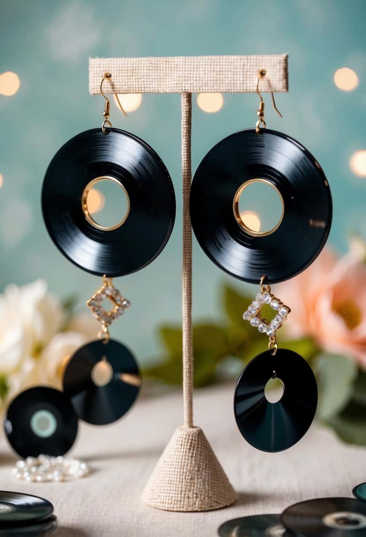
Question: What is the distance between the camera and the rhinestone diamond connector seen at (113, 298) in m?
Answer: 0.336 meters

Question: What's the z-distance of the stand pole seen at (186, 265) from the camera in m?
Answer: 0.327 meters

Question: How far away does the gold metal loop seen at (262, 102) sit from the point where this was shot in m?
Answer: 0.310 meters

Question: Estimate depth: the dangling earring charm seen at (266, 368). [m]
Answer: 0.313 meters

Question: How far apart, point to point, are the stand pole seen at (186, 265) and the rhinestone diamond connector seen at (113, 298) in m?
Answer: 0.028 meters

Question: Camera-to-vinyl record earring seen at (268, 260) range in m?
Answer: 0.310 meters

